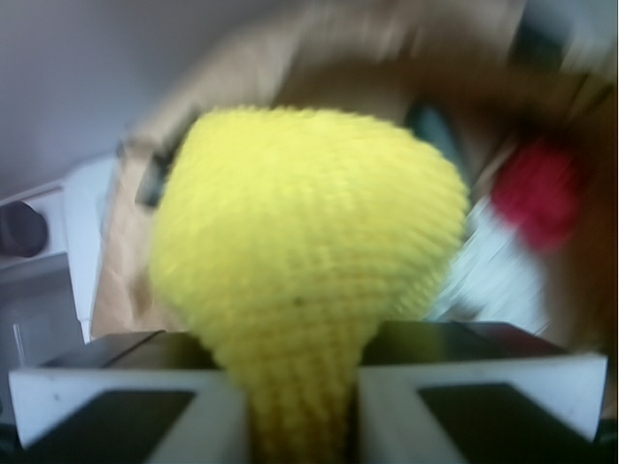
depth of the point at (x=517, y=184) - 17 cm.
the point at (x=537, y=177) z distance from camera - 17 cm.
the point at (x=485, y=246) observed depth - 17 cm.
distance from camera to the point at (x=491, y=296) - 17 cm.
the point at (x=555, y=218) depth from viewpoint - 16 cm.
true distance the point at (x=485, y=246) to the point at (x=555, y=218) - 4 cm.
